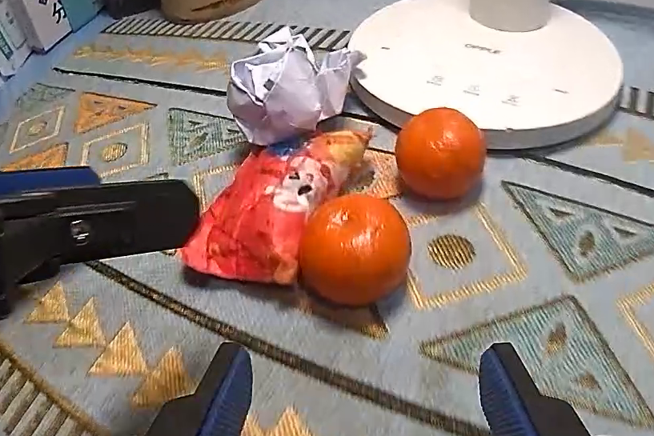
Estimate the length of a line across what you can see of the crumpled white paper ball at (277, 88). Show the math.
Actual span ≈ 5.5 cm
Opposite edges: (229, 71), (341, 111)
Span in pixels = √((341 - 229)² + (111 - 71)²) = 119 px
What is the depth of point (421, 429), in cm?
14.7
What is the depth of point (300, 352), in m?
0.170
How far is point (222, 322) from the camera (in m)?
0.181
